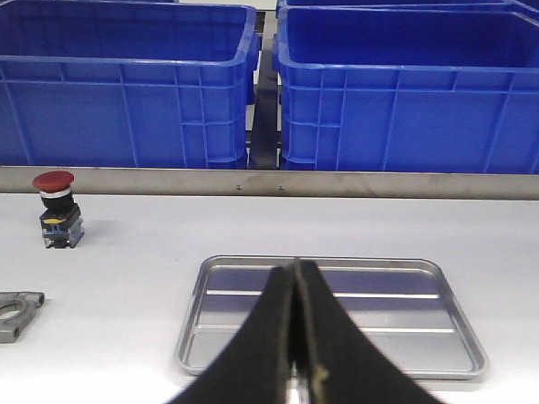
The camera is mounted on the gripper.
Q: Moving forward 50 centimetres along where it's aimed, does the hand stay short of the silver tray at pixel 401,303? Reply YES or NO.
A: NO
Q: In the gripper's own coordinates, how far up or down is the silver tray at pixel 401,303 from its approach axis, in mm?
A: down by 178 millimetres
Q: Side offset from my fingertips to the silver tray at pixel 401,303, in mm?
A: right by 101 millimetres
